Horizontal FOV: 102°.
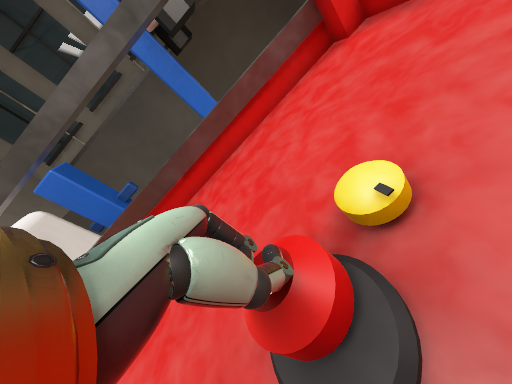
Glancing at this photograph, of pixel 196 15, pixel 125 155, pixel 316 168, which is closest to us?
pixel 316 168

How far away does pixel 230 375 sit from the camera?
19.0 cm

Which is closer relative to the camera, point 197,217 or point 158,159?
point 197,217

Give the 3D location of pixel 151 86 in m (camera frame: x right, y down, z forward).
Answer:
(-1.746, -1.763, 3.455)

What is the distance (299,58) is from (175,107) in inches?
146.46

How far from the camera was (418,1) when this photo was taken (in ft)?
1.15

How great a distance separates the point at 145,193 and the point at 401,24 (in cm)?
62.3

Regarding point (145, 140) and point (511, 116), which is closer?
point (511, 116)

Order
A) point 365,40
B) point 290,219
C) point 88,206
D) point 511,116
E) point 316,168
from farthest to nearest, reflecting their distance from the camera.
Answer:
point 88,206 → point 365,40 → point 316,168 → point 290,219 → point 511,116

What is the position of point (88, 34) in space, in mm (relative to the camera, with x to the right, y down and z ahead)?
(-2442, -2297, 3015)

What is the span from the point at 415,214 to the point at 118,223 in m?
0.62

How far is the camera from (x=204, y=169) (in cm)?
55.2

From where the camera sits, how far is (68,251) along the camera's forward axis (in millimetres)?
1146

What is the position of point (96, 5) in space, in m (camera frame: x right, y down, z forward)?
(-1.300, -1.520, 1.685)

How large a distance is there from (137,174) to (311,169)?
171.93 inches

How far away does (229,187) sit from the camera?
0.44 m

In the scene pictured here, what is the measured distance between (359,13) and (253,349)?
0.64m

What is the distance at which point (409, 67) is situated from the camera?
26.8 centimetres

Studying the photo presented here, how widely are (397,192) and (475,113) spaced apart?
0.11 m

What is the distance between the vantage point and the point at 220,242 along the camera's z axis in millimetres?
86

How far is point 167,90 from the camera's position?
3.54m

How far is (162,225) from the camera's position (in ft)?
0.27

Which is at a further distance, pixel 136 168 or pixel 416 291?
pixel 136 168
